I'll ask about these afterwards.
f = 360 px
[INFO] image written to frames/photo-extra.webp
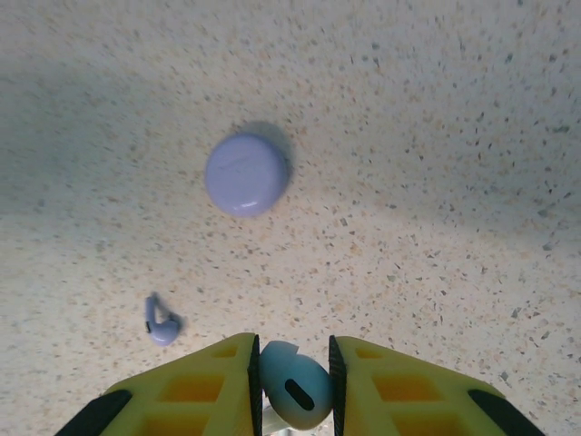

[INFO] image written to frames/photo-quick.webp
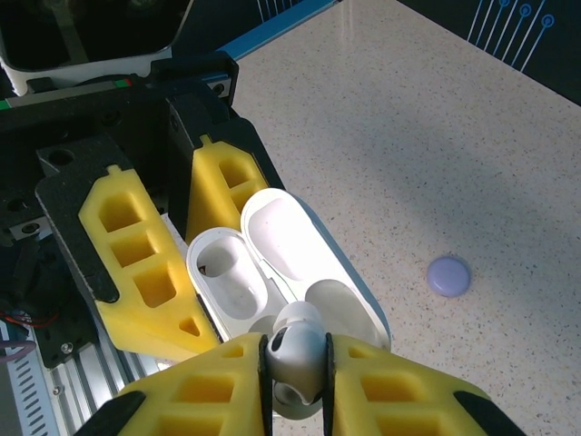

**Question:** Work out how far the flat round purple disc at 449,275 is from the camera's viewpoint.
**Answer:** The flat round purple disc at 449,275 sits about 16.6 inches away.

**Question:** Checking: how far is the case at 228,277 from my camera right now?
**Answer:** 4.3 inches or so.

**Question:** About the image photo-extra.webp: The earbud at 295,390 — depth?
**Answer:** Depth: 3.1 inches.

